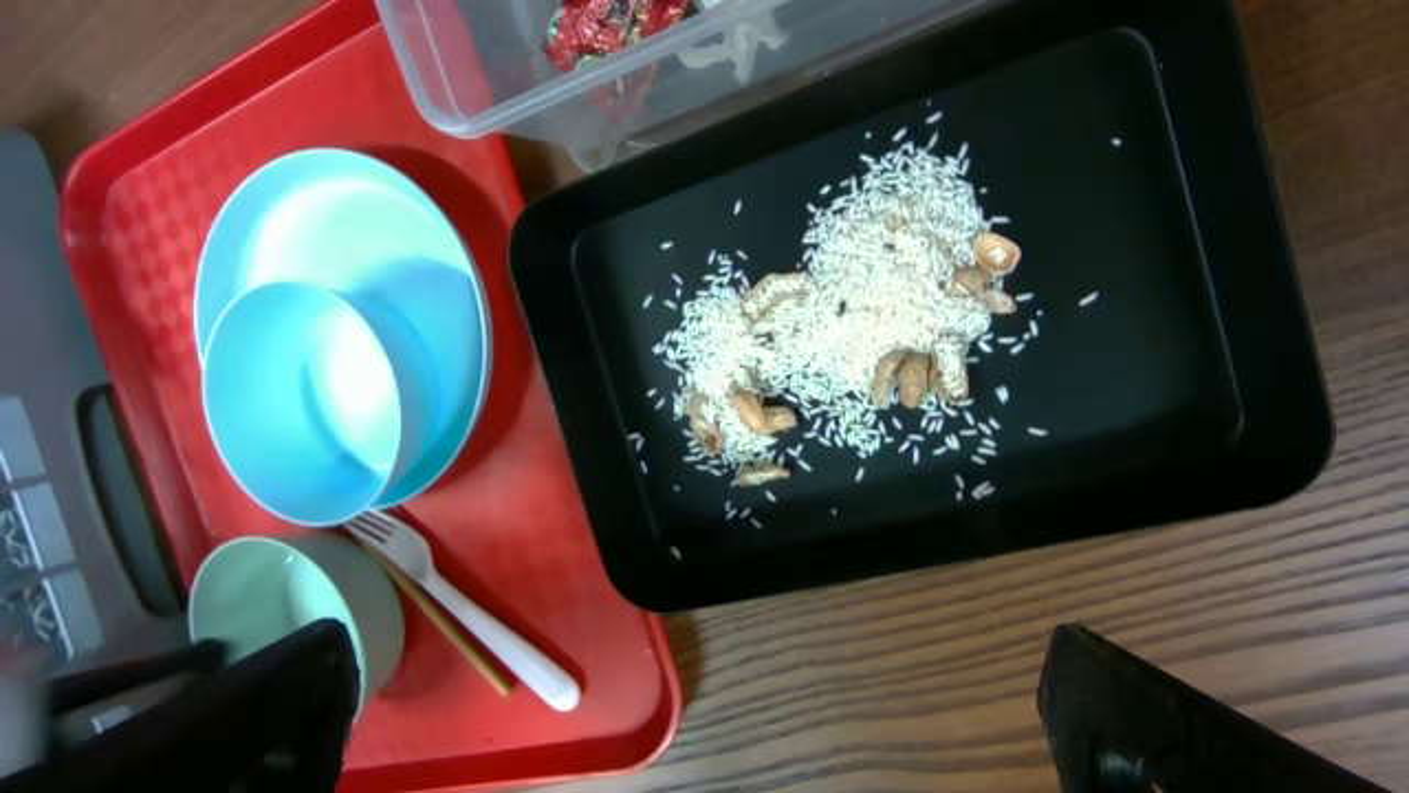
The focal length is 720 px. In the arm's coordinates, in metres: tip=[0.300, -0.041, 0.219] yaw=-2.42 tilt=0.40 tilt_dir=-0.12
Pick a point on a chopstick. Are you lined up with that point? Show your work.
Chopstick: at (500, 683)
Going straight down, the gripper lands at: (841, 410)
Offset right in the picture ≈ -0.174 m
Offset up in the picture ≈ -0.156 m
Picture right, in the arm's axes = (cos(yaw), sin(yaw)) = (cos(-2.42), sin(-2.42)) = (-0.751, -0.661)
Picture up, in the arm's axes = (-sin(yaw), cos(yaw)) = (0.661, -0.751)
Move = offset right × picture right + offset up × picture up = -0.174 × (-0.751, -0.661) + (-0.156) × (0.661, -0.751) = (0.028, 0.232) m
Goal = tip + move = (0.300, -0.041) + (0.028, 0.232) = (0.328, 0.191) m
Distance to move = √(0.028² + 0.232²) = 0.234 m
Lined up (within 0.02 m)? 0.234 ≥ 0.02, so no
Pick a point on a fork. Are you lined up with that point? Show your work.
Fork: at (379, 529)
Going straight down, the gripper lands at: (841, 410)
Offset right in the picture ≈ -0.246 m
Offset up in the picture ≈ -0.079 m
Picture right, in the arm's axes = (cos(yaw), sin(yaw)) = (cos(-2.42), sin(-2.42)) = (-0.751, -0.661)
Picture up, in the arm's axes = (-sin(yaw), cos(yaw)) = (0.661, -0.751)
Move = offset right × picture right + offset up × picture up = -0.246 × (-0.751, -0.661) + (-0.079) × (0.661, -0.751) = (0.133, 0.222) m
Goal = tip + move = (0.300, -0.041) + (0.133, 0.222) = (0.433, 0.181) m
Distance to move = √(0.133² + 0.222²) = 0.259 m
Lined up (within 0.02 m)? 0.259 ≥ 0.02, so no
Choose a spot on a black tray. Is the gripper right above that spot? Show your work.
Black tray: at (1088, 89)
Going straight down, the gripper lands at: (841, 410)
Offset right in the picture ≈ 0.088 m
Offset up in the picture ≈ 0.128 m
Picture right, in the arm's axes = (cos(yaw), sin(yaw)) = (cos(-2.42), sin(-2.42)) = (-0.751, -0.661)
Picture up, in the arm's axes = (-sin(yaw), cos(yaw)) = (0.661, -0.751)
Move = offset right × picture right + offset up × picture up = 0.088 × (-0.751, -0.661) + 0.128 × (0.661, -0.751) = (0.019, -0.154) m
Goal = tip + move = (0.300, -0.041) + (0.019, -0.154) = (0.319, -0.195) m
Distance to move = √(0.019² + (-0.154)²) = 0.155 m
Lined up (within 0.02 m)? 0.155 ≥ 0.02, so no
